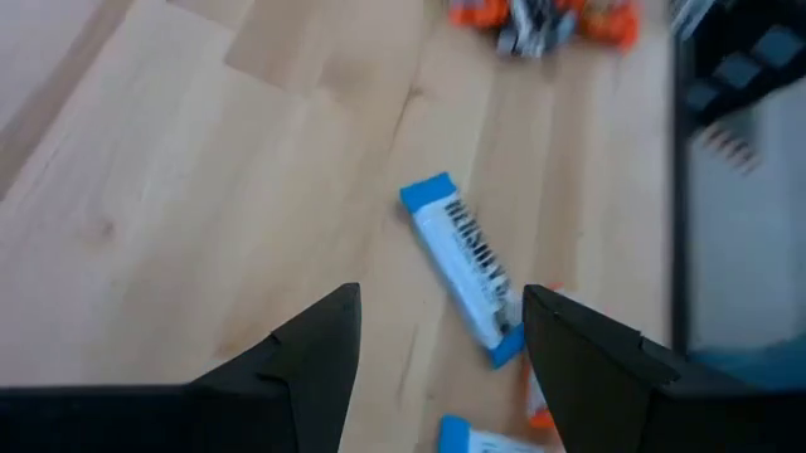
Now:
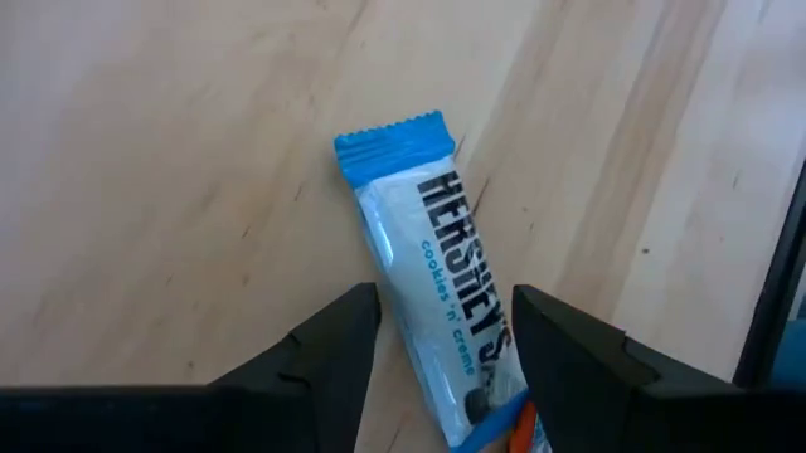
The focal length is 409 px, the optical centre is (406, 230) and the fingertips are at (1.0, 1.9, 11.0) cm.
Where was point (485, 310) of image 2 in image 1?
[494, 267]
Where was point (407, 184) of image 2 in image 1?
[438, 206]
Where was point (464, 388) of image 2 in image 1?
[489, 310]
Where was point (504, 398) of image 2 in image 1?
[514, 321]
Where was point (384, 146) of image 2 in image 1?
[423, 191]
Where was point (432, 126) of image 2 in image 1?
[444, 177]
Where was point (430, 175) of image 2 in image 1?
[449, 201]
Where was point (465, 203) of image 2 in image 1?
[470, 213]
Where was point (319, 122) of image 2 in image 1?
[387, 187]
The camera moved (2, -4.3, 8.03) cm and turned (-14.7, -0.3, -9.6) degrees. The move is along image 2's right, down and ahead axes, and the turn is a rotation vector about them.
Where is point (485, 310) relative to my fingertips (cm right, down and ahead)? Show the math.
Match in image 1: (494, 267)
Lens distortion: small
Without the rotation = (494, 267) rotated by (14.7, 0.3, 9.6) degrees = (498, 176)
Parallax in y = 176 - 310 = -134 px
Pixels from centre = 176 - 230 = -54 px
Depth = (focal length * move down - pixels from centre * move ahead) / parallax = (409 * (-4.3) - (-54) * 8.03) / (-134) = (-1758.7 - (-433.62)) / (-134) = -1325.08 / (-134) = 9.9 cm
Right of the camera = (x - centre x) * depth / focal length = (485 - 406) * 9.9 / 409 = 1.9 cm
Down from the camera = (y - centre y) * depth / focal length = (310 - 230) * 9.9 / 409 = 1.9 cm
From the fingertips = (right, down, depth) - fingertips = (1.9, 1.9, 9.9) - (1.0, 1.9, 11.0) = (0.9, 0.0, -1.1) cm
Between the fingers? yes
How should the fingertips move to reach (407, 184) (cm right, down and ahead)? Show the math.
Match in image 1: (438, 206)
Lens distortion: small
Without the rotation = (438, 206) rotated by (14.7, 0.3, 9.6) degrees = (455, 103)
Parallax in y = 103 - 184 = -81 px
Pixels from centre = 103 - 230 = -127 px
Depth = (focal length * move down - pixels from centre * move ahead) / parallax = (409 * (-4.3) - (-127) * 8.03) / (-81) = (-1758.7 - (-1019.81)) / (-81) = -738.89 / (-81) = 9.1 cm
Right of the camera = (x - centre x) * depth / focal length = (407 - 406) * 9.1 / 409 = 0.0 cm
Down from the camera = (y - centre y) * depth / focal length = (184 - 230) * 9.1 / 409 = -1.0 cm
From the fingertips = (right, down, depth) - fingertips = (0.0, -1.0, 9.1) - (1.0, 1.9, 11.0) = (-1.0, -2.9, -1.9) cm
Between the fingers? no
